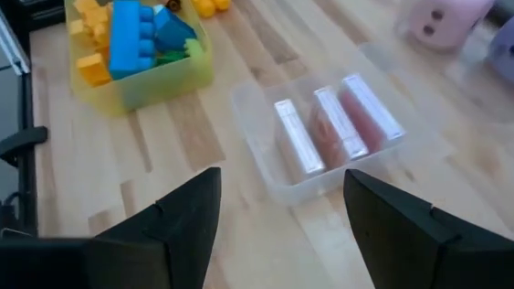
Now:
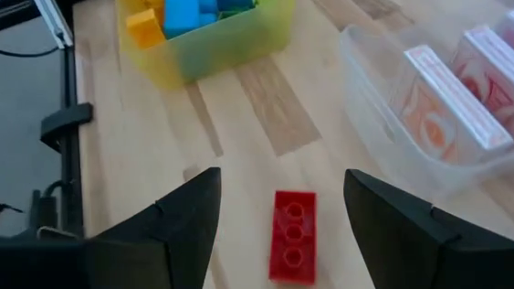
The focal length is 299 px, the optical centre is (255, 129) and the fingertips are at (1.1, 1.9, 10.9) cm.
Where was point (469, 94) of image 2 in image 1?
[306, 136]
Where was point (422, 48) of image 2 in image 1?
[286, 101]
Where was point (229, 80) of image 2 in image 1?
[162, 110]
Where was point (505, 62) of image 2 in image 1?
[333, 114]
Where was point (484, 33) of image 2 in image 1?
[325, 92]
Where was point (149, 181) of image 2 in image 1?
[93, 192]
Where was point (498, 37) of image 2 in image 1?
[334, 96]
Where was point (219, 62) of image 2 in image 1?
[155, 97]
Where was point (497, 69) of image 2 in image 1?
[328, 118]
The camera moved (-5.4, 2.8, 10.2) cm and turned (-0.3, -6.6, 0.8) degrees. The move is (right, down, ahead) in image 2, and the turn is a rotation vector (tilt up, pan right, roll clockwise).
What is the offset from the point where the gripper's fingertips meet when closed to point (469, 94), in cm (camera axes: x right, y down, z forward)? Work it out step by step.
In image 1: (306, 136)
Lens distortion: small
Without the rotation = (306, 136) rotated by (0.3, 6.6, -0.8) degrees = (342, 134)
Shift in x = 342 − 469 = -127 px
Pixels from centre = 342 − 255 = 87 px
Depth = (focal length × move right − pixels from centre × move ahead) / shift = (299 × (-5.4) − 87 × 10.2) / (-127) = (-1614.6 − 887.4) / (-127) = -2502 / (-127) = 19.7 cm
Right of the camera ≈ 14.3 cm
Down from the camera ≈ -2.3 cm
From the fingertips = (right, down, depth) − fingertips = (14.3, -2.3, 19.7) − (1.1, 1.9, 10.9) = (13.2, -4.2, 8.8) cm
Would closing now pinch that exact spot? no
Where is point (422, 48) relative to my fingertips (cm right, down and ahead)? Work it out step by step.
In image 1: (286, 101)
Lens distortion: small
Without the rotation = (286, 101) rotated by (0.3, 6.6, -0.8) degrees = (321, 98)
Shift in x = 321 − 422 = -101 px
Pixels from centre = 321 − 255 = 66 px
Depth = (focal length × move right − pixels from centre × move ahead) / shift = (299 × (-5.4) − 66 × 10.2) / (-101) = (-1614.6 − 673.2) / (-101) = -2287.8 / (-101) = 22.7 cm
Right of the camera = (x − centre x) × depth / focal length = (422 − 255) × 22.7 / 299 = 12.7 cm
Down from the camera = (y − centre y) × depth / focal length = (48 − 129) × 22.7 / 299 = -6.1 cm
From the fingertips = (right, down, depth) − fingertips = (12.7, -6.1, 22.7) − (1.1, 1.9, 10.9) = (11.6, -8.0, 11.8) cm
Would closing now pinch that exact spot? no
